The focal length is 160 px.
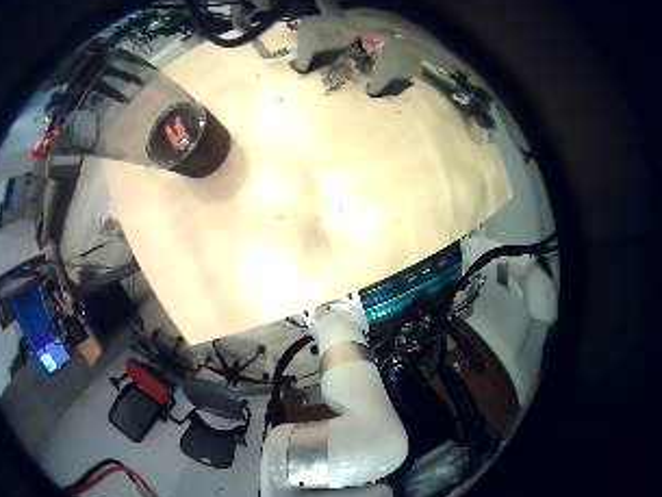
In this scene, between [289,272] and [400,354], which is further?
[400,354]

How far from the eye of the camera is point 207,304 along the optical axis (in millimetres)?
269

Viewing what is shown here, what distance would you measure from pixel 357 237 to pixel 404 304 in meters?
0.258

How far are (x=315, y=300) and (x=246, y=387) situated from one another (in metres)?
1.687

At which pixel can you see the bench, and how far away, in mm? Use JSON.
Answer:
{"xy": [333, 194], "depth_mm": 287}

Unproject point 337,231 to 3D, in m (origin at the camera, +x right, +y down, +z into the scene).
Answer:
(0.012, -0.031, 0.300)

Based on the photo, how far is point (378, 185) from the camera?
0.301m

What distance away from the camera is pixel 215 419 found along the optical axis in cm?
65.7

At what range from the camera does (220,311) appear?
0.912 feet

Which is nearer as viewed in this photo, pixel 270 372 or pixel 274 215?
pixel 274 215

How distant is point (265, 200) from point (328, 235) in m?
0.126

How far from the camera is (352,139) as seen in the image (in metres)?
0.279

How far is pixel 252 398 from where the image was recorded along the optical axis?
1.039 m

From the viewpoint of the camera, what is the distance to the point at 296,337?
3.900 feet

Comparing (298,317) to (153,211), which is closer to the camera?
(153,211)

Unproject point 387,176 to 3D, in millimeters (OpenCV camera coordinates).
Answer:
(110, -131, 302)

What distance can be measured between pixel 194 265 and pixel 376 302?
446 millimetres

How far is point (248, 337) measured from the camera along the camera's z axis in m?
1.104
